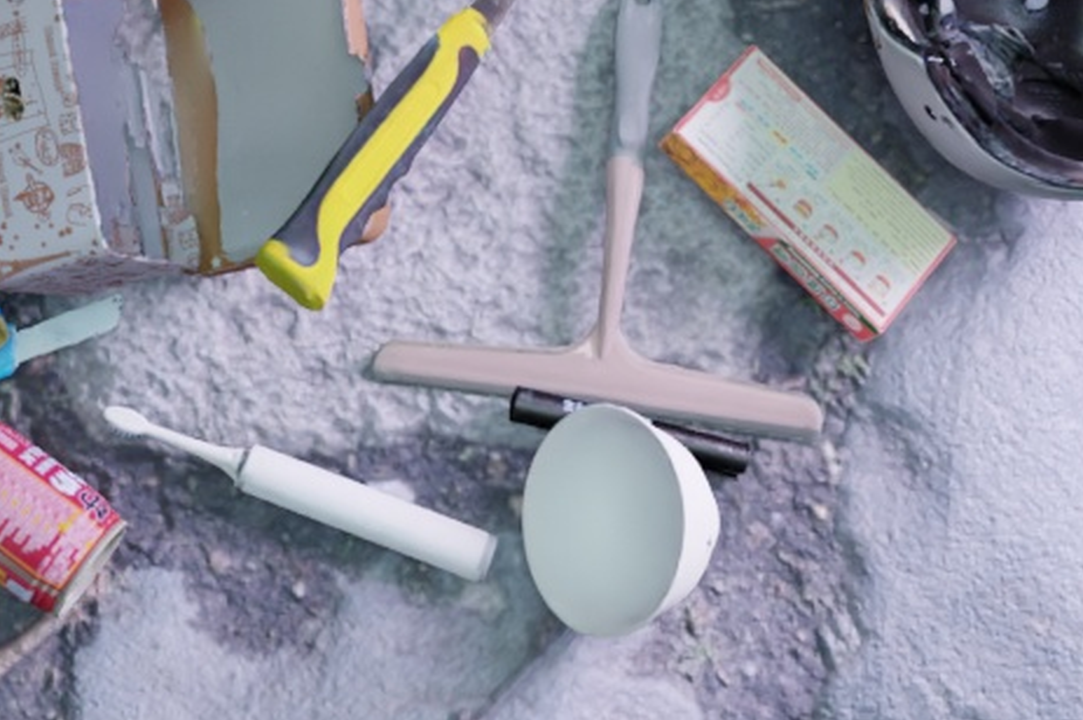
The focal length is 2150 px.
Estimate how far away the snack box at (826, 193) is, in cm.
117.3
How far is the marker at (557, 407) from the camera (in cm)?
115.7
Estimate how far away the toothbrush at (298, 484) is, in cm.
114.2
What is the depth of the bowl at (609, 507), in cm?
112.0
